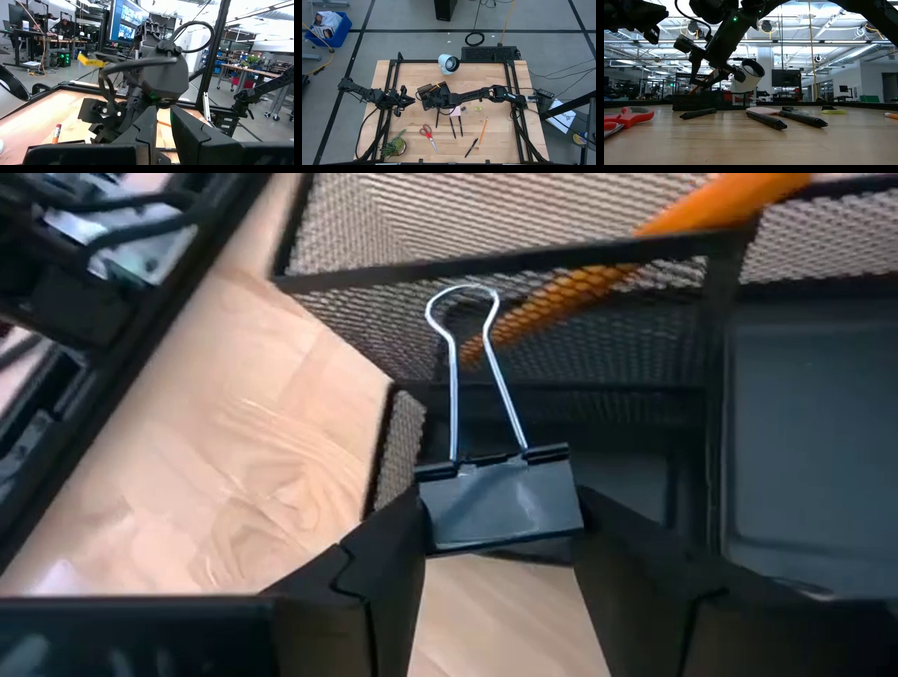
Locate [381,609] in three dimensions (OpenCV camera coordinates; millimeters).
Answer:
(-10, 26, 64)

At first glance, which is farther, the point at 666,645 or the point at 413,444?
the point at 413,444

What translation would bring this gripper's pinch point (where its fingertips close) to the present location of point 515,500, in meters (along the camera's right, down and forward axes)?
(0.003, -0.004, -0.016)

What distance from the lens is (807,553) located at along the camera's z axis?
130 mm

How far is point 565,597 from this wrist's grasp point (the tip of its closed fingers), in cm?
6.4

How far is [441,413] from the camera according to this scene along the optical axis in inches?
7.46

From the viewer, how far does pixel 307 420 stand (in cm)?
22.0

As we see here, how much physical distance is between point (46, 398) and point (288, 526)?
0.679 ft

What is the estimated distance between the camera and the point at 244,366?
9.83 inches

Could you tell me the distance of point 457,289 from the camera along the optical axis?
0.345 feet

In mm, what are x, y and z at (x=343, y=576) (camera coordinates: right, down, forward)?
(-15, 21, 63)

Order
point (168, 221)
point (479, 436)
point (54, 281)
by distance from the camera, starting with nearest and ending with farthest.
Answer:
point (479, 436) → point (54, 281) → point (168, 221)

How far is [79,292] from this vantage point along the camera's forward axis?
9.81 inches

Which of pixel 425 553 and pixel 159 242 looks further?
pixel 159 242

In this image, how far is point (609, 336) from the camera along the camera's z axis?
120 mm

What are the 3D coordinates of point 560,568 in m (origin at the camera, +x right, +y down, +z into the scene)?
(0.038, 0.048, 0.155)

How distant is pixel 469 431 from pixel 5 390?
374mm

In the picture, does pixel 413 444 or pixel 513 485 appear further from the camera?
pixel 413 444

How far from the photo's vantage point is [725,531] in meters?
0.14

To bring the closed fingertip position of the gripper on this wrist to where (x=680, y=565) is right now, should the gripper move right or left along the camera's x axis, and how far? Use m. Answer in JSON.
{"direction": "right", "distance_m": 0.023}

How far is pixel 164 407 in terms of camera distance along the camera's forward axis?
265mm

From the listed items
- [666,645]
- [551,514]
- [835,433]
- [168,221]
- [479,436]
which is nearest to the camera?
[666,645]

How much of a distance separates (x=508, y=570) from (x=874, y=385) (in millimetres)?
127

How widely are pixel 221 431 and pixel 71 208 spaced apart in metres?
0.15

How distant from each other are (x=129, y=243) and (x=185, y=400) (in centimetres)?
10.6

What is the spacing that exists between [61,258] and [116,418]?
9.4 centimetres

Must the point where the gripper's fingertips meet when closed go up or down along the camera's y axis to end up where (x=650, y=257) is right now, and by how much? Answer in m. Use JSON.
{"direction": "up", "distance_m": 0.052}
